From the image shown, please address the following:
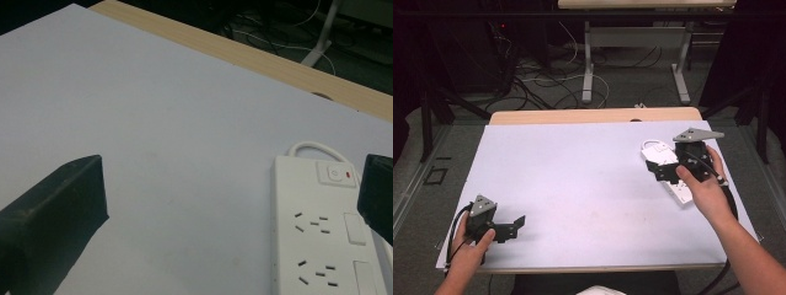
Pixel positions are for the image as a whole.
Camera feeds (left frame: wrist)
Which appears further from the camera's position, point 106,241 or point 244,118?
point 244,118

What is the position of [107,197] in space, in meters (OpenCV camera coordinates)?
(-0.096, 0.054, 0.292)

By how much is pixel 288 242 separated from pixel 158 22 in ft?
1.72

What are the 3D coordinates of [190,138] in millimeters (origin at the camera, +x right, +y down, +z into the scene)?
(-7, -12, 343)

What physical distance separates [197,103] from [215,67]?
9.5cm

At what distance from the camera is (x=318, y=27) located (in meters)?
1.87

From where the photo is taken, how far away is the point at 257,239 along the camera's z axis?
0.854ft

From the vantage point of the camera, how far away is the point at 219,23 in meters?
1.75

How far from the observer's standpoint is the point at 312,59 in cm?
157.6

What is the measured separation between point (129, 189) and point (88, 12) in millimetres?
453

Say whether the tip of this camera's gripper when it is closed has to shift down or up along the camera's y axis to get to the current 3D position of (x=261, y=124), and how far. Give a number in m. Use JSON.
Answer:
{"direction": "up", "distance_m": 0.037}

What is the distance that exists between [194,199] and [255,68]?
29.5cm

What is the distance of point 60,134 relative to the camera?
350mm

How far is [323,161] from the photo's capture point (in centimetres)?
28.7

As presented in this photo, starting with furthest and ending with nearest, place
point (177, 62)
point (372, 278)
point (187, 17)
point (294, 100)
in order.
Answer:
point (187, 17), point (177, 62), point (294, 100), point (372, 278)

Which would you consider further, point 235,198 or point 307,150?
point 307,150

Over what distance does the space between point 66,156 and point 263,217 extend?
240 millimetres

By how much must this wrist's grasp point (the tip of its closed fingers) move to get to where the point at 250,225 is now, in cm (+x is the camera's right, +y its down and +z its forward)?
(4.2, 7.3, 15.7)

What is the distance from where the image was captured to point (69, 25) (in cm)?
53.3

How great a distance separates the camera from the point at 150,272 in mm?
243

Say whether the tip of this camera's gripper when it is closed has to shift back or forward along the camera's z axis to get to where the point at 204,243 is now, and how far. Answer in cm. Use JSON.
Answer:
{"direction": "forward", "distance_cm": 14.7}

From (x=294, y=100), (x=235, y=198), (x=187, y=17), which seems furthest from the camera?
(x=187, y=17)

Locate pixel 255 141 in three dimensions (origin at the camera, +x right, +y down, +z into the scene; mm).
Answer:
(76, -7, 338)

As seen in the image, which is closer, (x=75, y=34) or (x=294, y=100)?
(x=294, y=100)

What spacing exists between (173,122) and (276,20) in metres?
1.92

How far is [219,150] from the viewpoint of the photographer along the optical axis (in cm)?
33.0

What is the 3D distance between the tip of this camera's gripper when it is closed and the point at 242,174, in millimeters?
202
